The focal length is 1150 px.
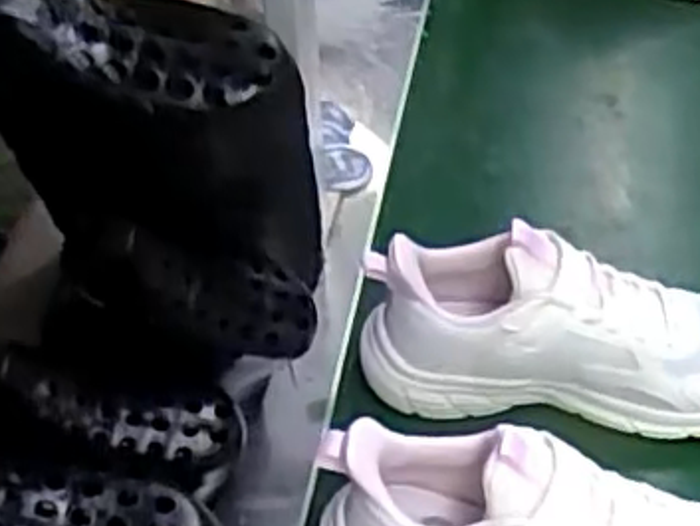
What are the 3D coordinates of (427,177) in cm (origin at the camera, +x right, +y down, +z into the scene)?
(6.1, -6.7, 90.4)

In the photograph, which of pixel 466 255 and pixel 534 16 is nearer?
pixel 466 255

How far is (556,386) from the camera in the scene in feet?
2.30

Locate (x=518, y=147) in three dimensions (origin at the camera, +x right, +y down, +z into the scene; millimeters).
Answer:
(135, -92, 910)

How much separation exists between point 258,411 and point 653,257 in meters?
0.31

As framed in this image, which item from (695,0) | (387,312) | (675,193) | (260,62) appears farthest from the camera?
(695,0)

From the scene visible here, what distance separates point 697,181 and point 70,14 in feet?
1.61

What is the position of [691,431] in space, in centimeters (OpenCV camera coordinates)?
(21.4, 10.6, 70.2)

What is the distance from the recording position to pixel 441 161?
908 millimetres

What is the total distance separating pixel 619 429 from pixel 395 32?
39.5 centimetres

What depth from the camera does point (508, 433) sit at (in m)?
0.56

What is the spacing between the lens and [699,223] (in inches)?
32.83

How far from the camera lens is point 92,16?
22.61 inches

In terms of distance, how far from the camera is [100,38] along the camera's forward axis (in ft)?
1.84

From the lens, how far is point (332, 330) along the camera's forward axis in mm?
813

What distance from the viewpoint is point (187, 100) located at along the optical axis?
562mm

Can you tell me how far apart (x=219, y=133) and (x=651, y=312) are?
0.929 feet

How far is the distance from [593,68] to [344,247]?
0.886 ft

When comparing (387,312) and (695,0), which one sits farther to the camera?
(695,0)

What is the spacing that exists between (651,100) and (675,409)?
1.012 ft

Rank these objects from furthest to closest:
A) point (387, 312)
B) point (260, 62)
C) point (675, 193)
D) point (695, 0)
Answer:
point (695, 0)
point (675, 193)
point (387, 312)
point (260, 62)

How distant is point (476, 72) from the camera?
941mm

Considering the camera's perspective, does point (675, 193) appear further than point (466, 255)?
Yes
